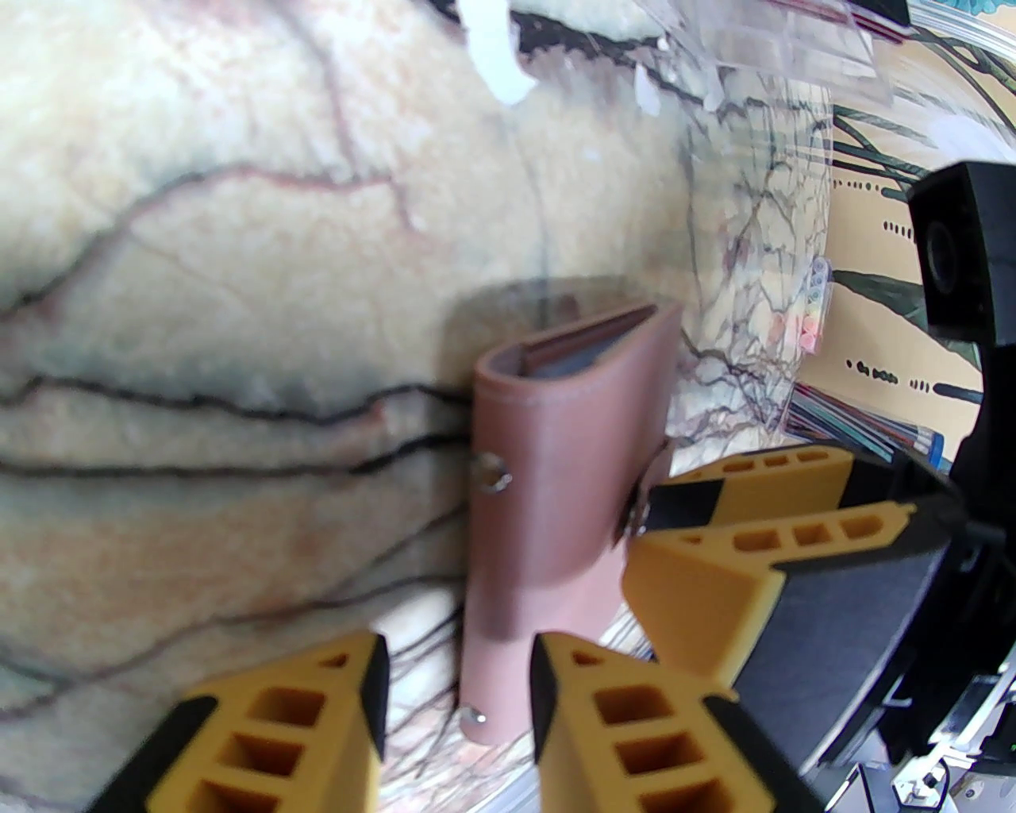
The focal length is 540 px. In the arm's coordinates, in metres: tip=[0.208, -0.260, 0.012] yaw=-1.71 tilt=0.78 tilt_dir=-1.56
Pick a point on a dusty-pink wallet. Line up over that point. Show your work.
Dusty-pink wallet: pixel (573, 402)
Where the gripper would land: (407, 616)
Error right in the image ≈ 0.017 m
Error up in the image ≈ 0.046 m
Image right, in the arm's axes = (cos(yaw), sin(yaw)) = (cos(-1.71), sin(-1.71)) = (-0.139, -0.990)
Image up, in the arm's axes = (-sin(yaw), cos(yaw)) = (0.990, -0.139)
Move = error right * image right + error up * image up = 0.017 * (-0.139, -0.990) + 0.046 * (0.990, -0.139) = (0.043, -0.023) m
New position = tip + move = (0.208, -0.260) + (0.043, -0.023) = (0.251, -0.283) m
Length of the move = sqrt(0.043^2 + (-0.023)^2) = 0.049 m
Lined up to begin with (within 0.02 m)? 0.049 >= 0.02, so no
